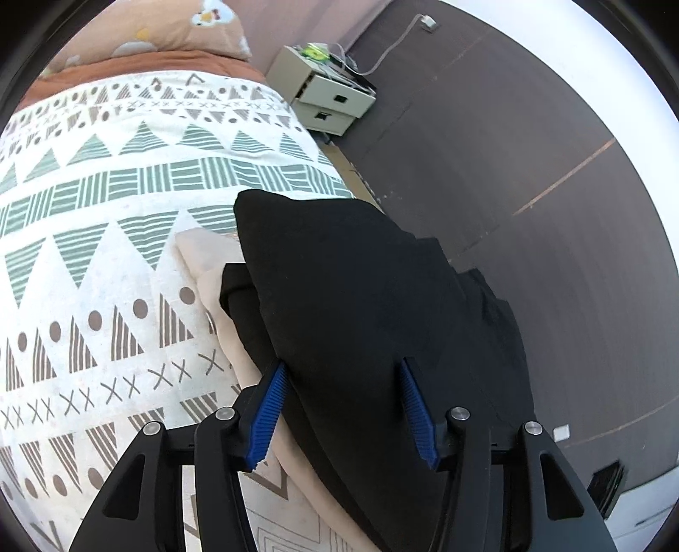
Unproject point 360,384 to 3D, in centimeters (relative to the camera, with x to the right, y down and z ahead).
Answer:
(0.9, 3.9, 11.0)

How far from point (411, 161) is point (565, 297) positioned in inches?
37.57

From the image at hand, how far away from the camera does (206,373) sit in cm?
18.0

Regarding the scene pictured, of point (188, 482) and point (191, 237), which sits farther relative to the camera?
point (191, 237)

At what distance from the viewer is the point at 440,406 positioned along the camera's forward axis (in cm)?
7.8

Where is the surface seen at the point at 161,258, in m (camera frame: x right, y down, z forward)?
(-0.168, -0.034, 0.201)

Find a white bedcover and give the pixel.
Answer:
(106, 255)

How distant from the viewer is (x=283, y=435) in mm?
166

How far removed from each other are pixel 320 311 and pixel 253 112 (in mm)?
452

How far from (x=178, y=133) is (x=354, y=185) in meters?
1.137

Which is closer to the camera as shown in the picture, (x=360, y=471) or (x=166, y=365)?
(x=360, y=471)

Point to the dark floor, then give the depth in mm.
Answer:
(531,191), 792 mm

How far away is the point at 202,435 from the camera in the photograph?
0.200 ft

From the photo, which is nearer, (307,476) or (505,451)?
(505,451)

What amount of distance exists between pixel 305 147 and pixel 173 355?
1.301ft

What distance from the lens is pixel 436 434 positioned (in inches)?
2.60

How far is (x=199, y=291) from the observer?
0.199 m

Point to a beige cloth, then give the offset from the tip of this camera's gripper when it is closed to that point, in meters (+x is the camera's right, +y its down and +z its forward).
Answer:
[204, 272], offset (-0.115, -0.054, 0.068)

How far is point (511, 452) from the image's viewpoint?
5.7 centimetres

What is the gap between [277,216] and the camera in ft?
0.440
